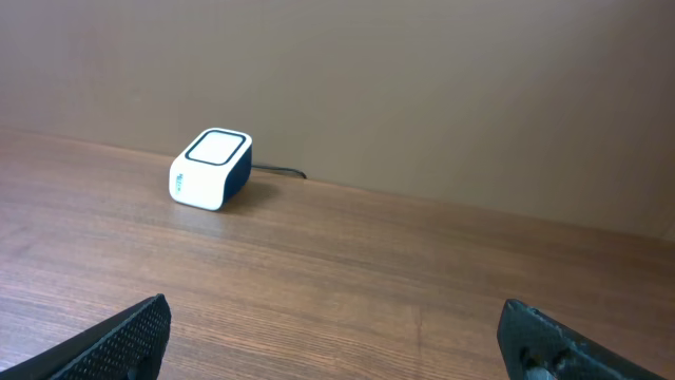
Operator: Which is the closer of the two, the surface at (x=465, y=286) or the surface at (x=153, y=291)? Return JSON.
Robot: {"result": "surface at (x=153, y=291)"}
Operator: Let me know the depth of the surface at (x=541, y=284). (in cm) Return JSON.
Robot: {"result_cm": 43.1}
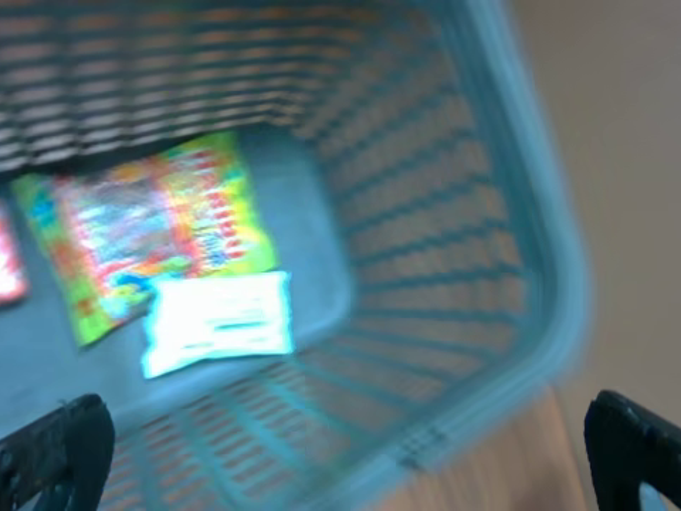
Operator: Which is the closer of the two, the surface at (x=21, y=266) or the surface at (x=623, y=264)? Return JSON.
Robot: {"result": "surface at (x=21, y=266)"}
Operator: Let me know the depth of the surface at (x=339, y=294). (in cm) Return JSON.
Robot: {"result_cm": 49.2}
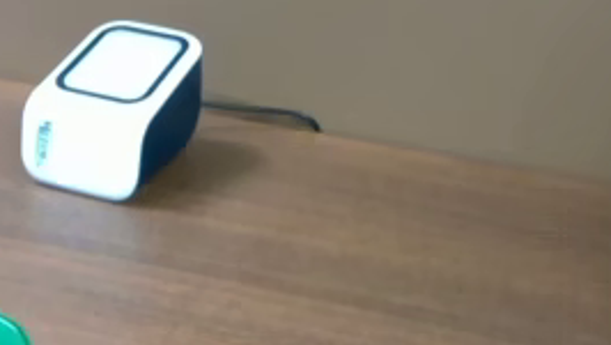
Operator: Let me know the depth of the surface at (x=249, y=60). (in cm) Return JSON.
Robot: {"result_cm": 63.5}
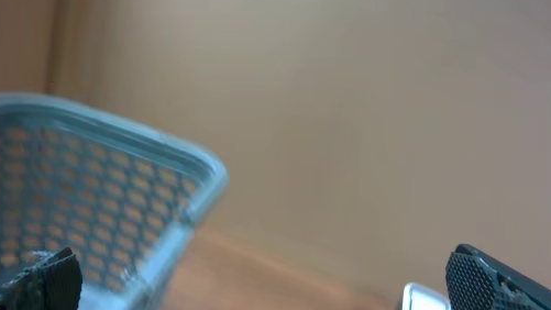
Operator: Let me know the depth of the surface at (x=105, y=108). (in cm) Return JSON.
Robot: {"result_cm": 77.7}
